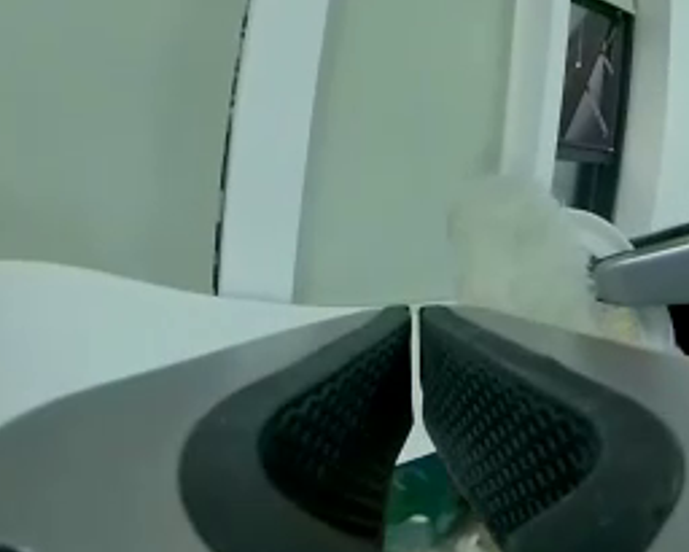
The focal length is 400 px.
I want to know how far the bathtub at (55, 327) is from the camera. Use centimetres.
The depth of the bathtub at (55, 327) is 91.8cm.
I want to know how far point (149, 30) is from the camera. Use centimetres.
The depth of point (149, 30) is 93.9cm.
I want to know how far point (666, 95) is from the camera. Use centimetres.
The depth of point (666, 95) is 140.8cm.
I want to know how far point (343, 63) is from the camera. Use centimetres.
The depth of point (343, 63) is 113.1cm.
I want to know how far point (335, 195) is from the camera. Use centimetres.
The depth of point (335, 195) is 130.0cm.
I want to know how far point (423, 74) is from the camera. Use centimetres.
The depth of point (423, 74) is 121.1cm.
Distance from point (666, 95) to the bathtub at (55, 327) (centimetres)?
The Euclidean distance from the bathtub at (55, 327) to point (666, 95) measures 239.7cm.
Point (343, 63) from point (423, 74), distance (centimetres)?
The straight-line distance between point (343, 63) and point (423, 74) is 28.9cm.
